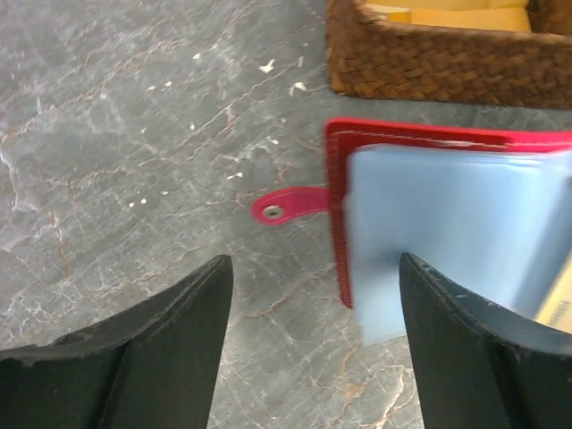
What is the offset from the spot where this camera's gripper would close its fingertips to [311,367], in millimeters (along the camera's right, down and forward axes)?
(5, 75, 87)

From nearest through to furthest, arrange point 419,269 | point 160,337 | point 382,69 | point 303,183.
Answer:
point 160,337, point 419,269, point 382,69, point 303,183

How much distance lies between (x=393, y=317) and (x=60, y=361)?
13.3cm

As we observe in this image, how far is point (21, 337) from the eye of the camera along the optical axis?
23.4 cm

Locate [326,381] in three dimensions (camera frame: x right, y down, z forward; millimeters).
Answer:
(25, 102, 235)

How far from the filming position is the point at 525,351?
5.7cm

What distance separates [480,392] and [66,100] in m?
0.272

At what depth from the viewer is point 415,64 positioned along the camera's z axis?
214 mm

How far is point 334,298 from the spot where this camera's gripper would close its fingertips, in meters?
0.101

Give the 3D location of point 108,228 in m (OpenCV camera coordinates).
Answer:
(-0.107, 0.008, 0.243)

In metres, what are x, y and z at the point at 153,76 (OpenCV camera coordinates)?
(-0.085, -0.089, 0.256)

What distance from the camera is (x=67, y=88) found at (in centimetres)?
25.3

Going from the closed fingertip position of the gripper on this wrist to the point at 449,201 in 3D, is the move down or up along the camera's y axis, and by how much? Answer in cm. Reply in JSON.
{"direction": "up", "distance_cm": 2.3}

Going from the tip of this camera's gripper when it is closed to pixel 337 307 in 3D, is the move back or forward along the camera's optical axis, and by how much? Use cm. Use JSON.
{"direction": "forward", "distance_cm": 9.2}

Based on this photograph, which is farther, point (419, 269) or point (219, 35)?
point (219, 35)

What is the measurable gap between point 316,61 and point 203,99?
80 millimetres

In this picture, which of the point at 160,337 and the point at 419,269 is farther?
the point at 419,269

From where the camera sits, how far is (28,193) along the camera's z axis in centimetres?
24.4

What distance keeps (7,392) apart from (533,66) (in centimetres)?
26.1

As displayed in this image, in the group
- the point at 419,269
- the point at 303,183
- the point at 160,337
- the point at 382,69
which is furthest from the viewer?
the point at 303,183

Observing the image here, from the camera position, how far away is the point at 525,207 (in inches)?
4.59

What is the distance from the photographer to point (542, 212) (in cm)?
11.7

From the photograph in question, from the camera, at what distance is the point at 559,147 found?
10.4 cm

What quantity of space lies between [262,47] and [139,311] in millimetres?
215

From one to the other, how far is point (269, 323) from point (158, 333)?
0.164 m

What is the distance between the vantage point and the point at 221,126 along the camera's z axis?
0.831 ft

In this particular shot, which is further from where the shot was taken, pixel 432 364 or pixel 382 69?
pixel 382 69
